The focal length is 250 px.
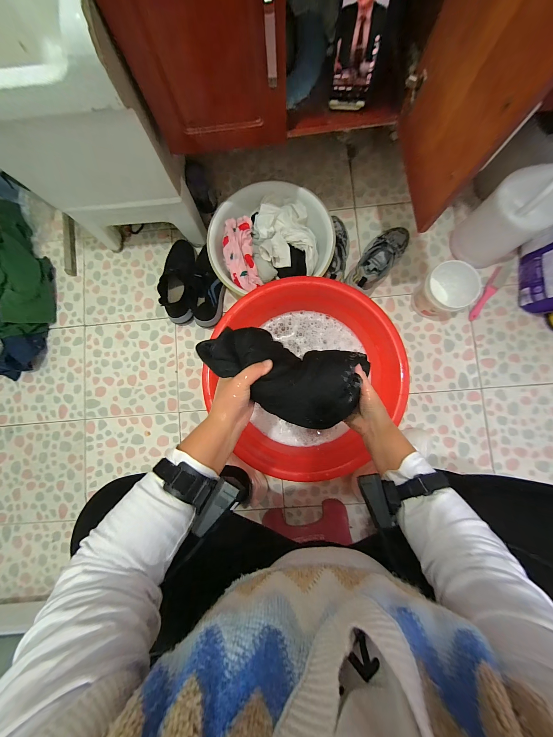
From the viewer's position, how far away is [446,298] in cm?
71.9

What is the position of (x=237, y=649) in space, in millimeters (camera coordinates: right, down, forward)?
(-28, 203, 180)

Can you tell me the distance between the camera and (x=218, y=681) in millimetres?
161

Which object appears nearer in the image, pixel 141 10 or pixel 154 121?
pixel 141 10

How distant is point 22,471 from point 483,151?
1.238 m

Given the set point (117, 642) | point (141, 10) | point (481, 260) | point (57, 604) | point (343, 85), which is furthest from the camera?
point (481, 260)

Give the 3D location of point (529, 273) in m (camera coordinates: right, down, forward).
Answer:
(0.688, -0.258, 0.678)

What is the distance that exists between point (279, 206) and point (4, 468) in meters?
1.109

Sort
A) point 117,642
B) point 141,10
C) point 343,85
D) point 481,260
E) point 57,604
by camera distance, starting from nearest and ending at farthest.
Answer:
point 117,642
point 57,604
point 141,10
point 343,85
point 481,260

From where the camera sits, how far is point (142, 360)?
76.8cm

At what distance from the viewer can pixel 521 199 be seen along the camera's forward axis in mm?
536

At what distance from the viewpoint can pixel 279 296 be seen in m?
0.620

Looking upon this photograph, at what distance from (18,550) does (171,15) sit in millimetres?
1221

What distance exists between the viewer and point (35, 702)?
0.147 metres

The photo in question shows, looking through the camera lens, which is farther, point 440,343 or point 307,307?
point 440,343

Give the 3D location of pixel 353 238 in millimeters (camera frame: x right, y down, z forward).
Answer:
(232, -395, 754)

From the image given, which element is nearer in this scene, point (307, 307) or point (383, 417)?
point (383, 417)

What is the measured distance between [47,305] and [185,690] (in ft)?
3.219

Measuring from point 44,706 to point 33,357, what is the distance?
0.901 meters

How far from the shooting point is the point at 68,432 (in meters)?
0.759

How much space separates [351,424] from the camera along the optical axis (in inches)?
17.83

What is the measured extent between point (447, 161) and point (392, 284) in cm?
38.9

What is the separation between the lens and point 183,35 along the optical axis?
0.346 m
